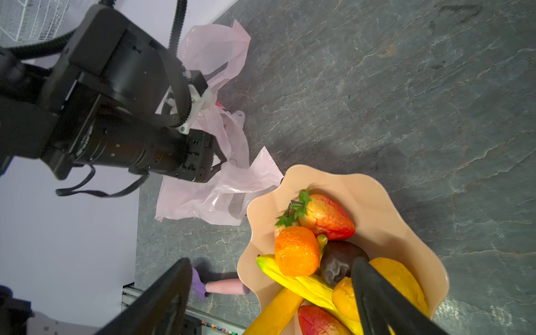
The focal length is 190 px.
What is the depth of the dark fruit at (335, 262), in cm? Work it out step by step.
Physical size ~ 5.6 cm
Edges: (322, 277), (353, 245)
Apparent size = sqrt((353 - 322)**2 + (277 - 245)**2) = 45 px
Depth = focal length * physical size / apparent size = 190 * 5.6 / 45 = 23.6 cm
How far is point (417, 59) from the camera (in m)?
0.257
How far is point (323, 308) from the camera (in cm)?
23.7
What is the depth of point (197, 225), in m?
0.471
